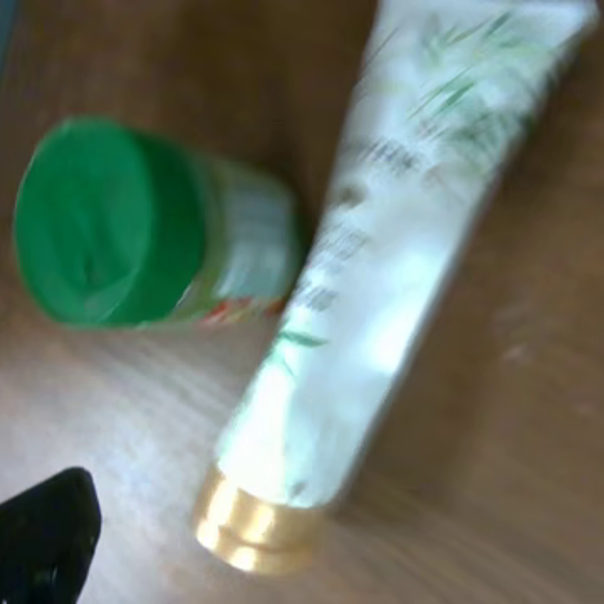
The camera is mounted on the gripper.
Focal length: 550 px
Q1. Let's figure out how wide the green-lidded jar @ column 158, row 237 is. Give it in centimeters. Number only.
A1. 5.9

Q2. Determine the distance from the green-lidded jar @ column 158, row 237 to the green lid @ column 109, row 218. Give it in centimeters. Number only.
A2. 1.9

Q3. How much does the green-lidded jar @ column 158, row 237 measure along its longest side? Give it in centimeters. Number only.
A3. 9.8

